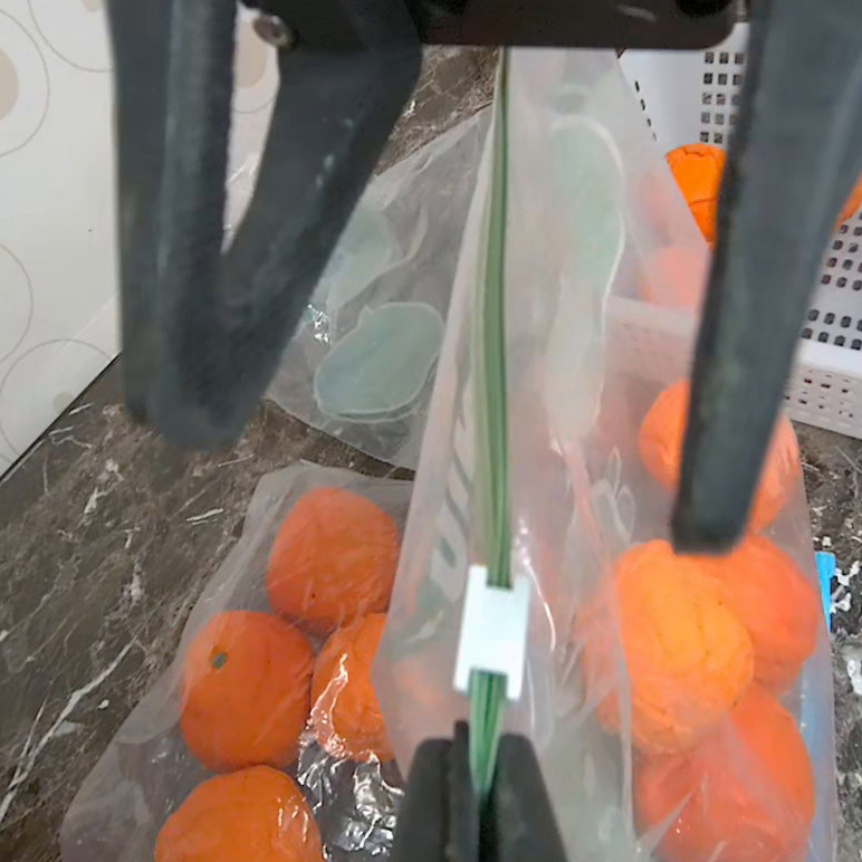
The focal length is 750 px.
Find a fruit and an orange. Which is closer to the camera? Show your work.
Fruit: at (247, 661), depth ~ 36.6 cm
Orange: at (239, 852), depth ~ 32.1 cm
Depths: 32.1 < 36.6
Closer to the camera: orange
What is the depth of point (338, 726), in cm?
35.4
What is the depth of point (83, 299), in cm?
66.1
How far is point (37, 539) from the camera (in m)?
0.54
